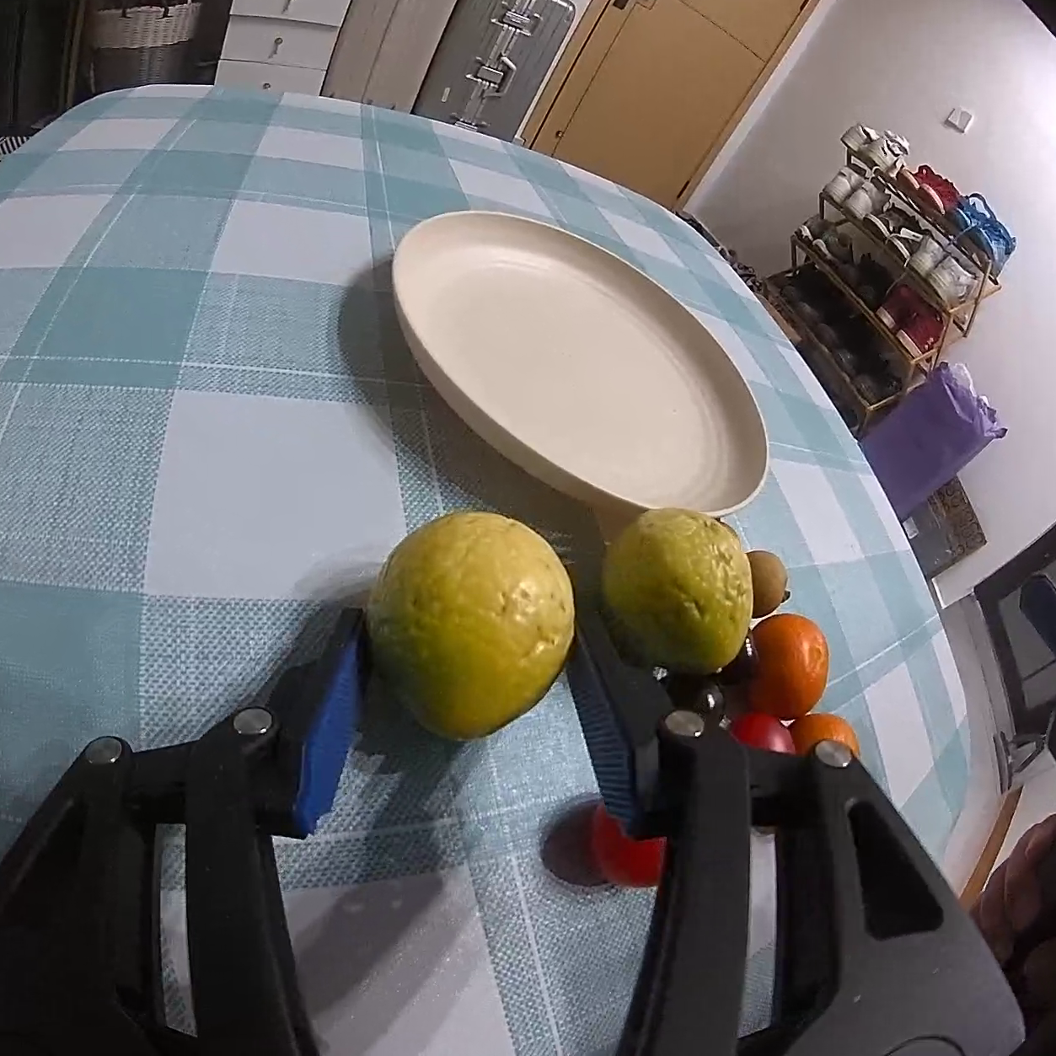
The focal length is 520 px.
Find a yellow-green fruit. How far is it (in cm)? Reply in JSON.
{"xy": [471, 601], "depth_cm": 10.3}
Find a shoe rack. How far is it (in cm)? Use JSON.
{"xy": [878, 243], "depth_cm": 109.7}
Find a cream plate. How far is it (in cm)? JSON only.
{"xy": [565, 357], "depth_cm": 23.7}
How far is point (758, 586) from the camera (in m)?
0.174
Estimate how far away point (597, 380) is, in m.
0.238
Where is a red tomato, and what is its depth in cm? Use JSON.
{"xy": [761, 731], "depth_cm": 13.3}
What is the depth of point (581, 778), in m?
0.130
